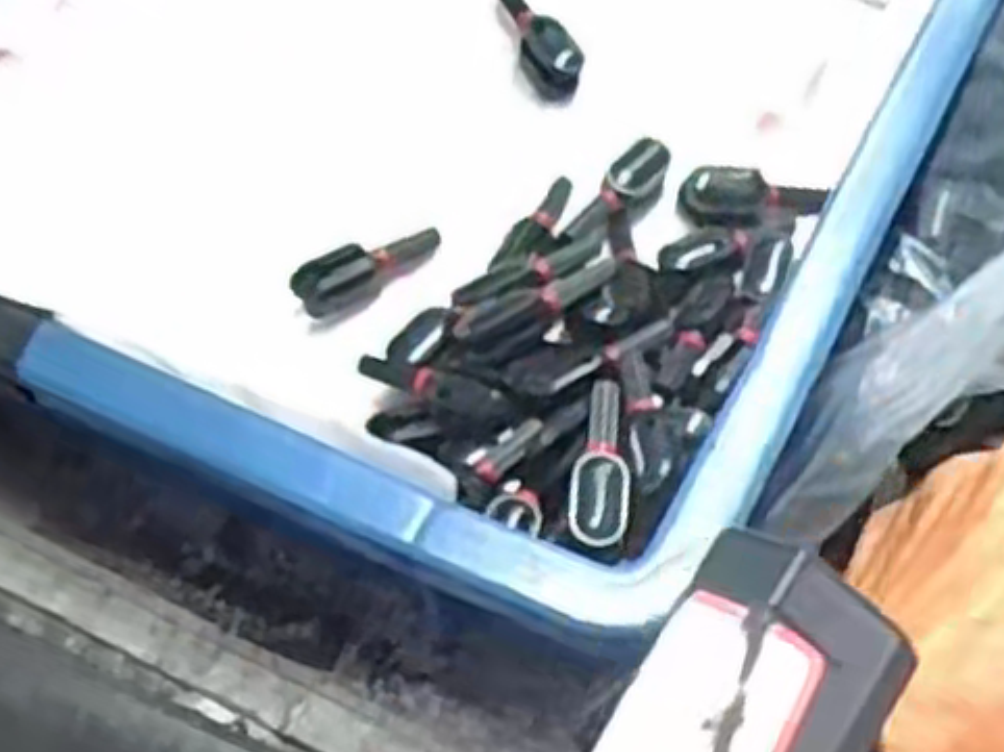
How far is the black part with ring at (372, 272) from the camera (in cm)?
37.0
